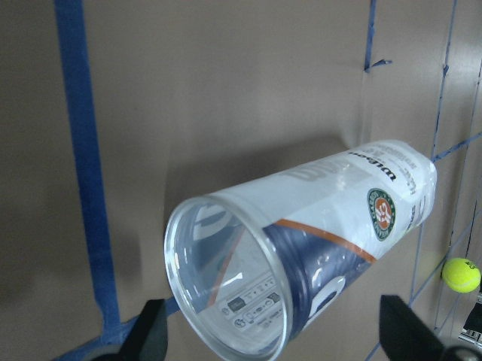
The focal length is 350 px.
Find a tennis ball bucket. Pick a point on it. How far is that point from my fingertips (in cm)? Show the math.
Where the fingertips would meet: pixel (270, 306), depth ≈ 16.0 cm
Tennis ball bucket: pixel (263, 251), depth ≈ 12.9 cm
Forward = object depth - fingertip depth = 12.9 - 16.0 = -3.1 cm
Right of the fingertips ≈ -0.5 cm
Down from the fingertips ≈ -3.2 cm
Distance = √(forward² + right² + down²) = √((-3.1)² + (-0.5)² + (-3.2)²) = 4.5 cm
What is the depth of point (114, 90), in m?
0.141
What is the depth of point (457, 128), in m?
0.584
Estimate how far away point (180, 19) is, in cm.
15.7
